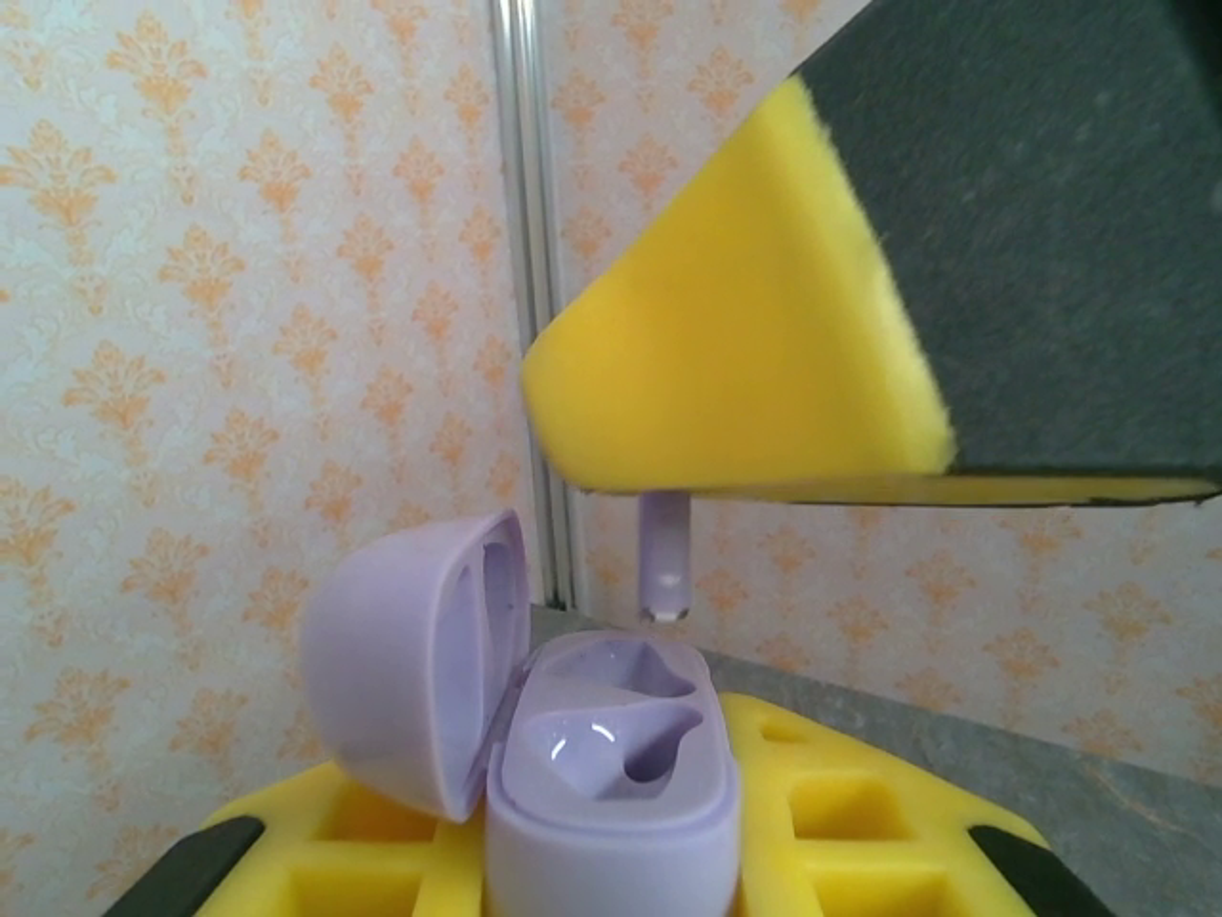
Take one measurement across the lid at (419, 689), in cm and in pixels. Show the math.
Physical size ≈ 2.4 cm
Endpoints: (405, 531), (431, 814)
Apparent size = √((431 − 405)² + (814 − 531)²) = 284 px
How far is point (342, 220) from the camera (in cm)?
58.3
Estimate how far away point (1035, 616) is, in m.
0.641
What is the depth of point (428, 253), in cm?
66.6
